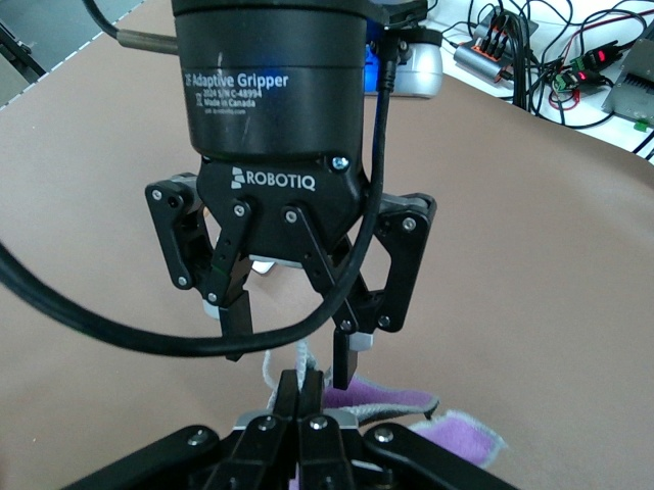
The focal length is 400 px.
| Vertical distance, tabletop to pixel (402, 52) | 41.8 centimetres |
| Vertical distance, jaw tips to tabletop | 38.0 centimetres |
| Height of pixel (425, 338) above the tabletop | 0.0 centimetres |
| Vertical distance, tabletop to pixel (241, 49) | 46.5 centimetres |
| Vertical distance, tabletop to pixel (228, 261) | 38.8 centimetres |
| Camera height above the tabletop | 55.0 centimetres |
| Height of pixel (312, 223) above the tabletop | 40.5 centimetres |
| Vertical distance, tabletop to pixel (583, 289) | 0.0 centimetres |
